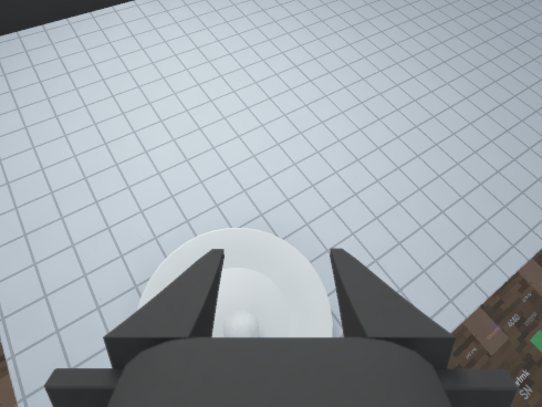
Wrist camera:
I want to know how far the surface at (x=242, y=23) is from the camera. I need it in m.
0.735 m.
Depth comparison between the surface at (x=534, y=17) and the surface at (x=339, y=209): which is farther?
The surface at (x=534, y=17).
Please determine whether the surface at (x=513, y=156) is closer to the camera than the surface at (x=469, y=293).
Nope.
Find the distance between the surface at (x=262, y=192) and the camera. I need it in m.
0.533 m.
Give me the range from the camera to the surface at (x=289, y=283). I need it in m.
0.460 m.
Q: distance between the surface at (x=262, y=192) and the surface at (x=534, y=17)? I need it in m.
0.873 m.
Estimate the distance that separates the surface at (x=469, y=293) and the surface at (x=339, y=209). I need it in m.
0.210 m.
